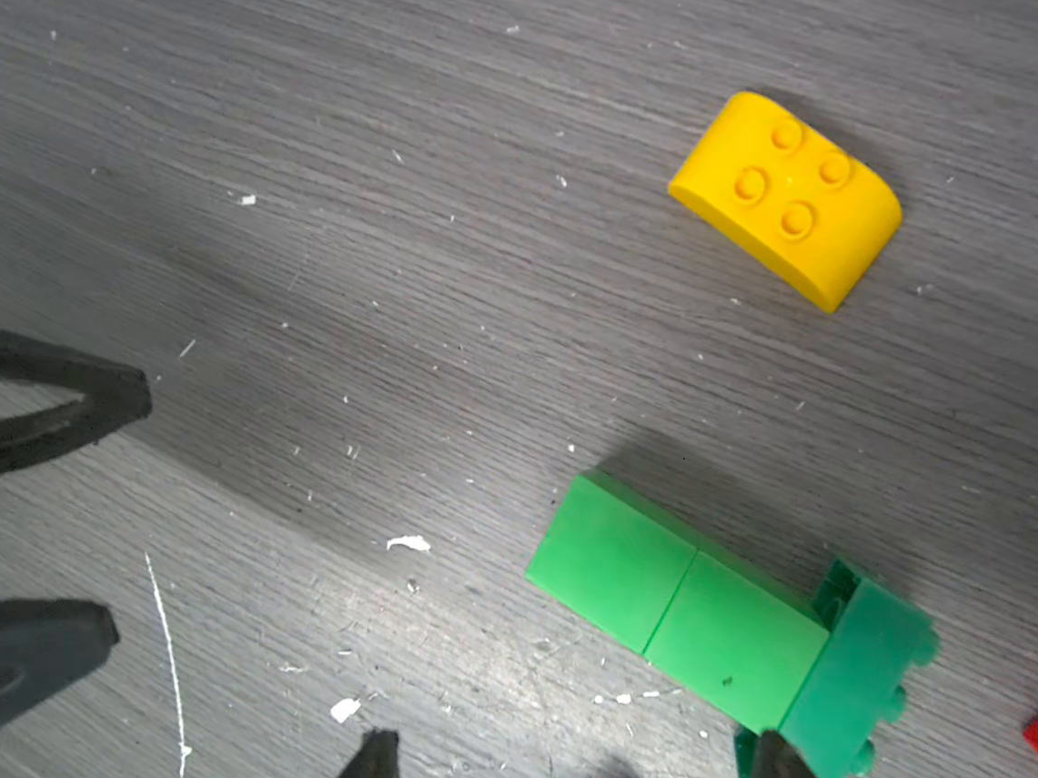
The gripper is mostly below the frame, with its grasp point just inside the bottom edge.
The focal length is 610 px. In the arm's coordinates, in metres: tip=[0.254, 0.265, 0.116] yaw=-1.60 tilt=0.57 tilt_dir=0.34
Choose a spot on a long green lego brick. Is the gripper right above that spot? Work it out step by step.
Long green lego brick: at (613, 556)
Where the gripper would land: (651, 635)
Error right in the picture ≈ -0.010 m
Error up in the picture ≈ 0.020 m
Picture right, in the arm's axes = (cos(yaw), sin(yaw)) = (cos(-1.60), sin(-1.60)) = (-0.029, -1.000)
Picture up, in the arm's axes = (-sin(yaw), cos(yaw)) = (1.000, -0.029)
Move = error right · picture right + error up · picture up = -0.010 · (-0.029, -1.000) + 0.020 · (1.000, -0.029) = (0.020, 0.009) m
New position = tip + move = (0.254, 0.265) + (0.020, 0.009) = (0.274, 0.274) m
Length of the move = √(0.020² + 0.009²) = 0.022 m
Lined up (within 0.02 m)? 0.022 ≥ 0.02, so no
